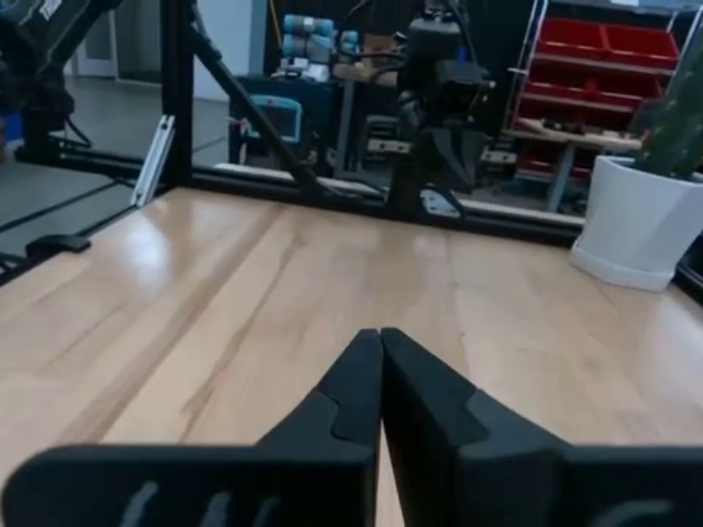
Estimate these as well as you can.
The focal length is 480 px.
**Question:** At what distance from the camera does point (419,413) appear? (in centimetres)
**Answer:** Looks like 7.2cm.

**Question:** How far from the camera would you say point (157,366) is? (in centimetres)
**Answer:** Around 33.8cm.

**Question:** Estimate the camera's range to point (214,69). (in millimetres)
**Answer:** The depth is 664mm.

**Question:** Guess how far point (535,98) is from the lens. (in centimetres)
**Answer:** 372.9cm or so.

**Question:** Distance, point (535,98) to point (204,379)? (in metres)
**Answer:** Straight line: 3.964m.

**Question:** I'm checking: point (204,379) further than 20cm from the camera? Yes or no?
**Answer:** yes

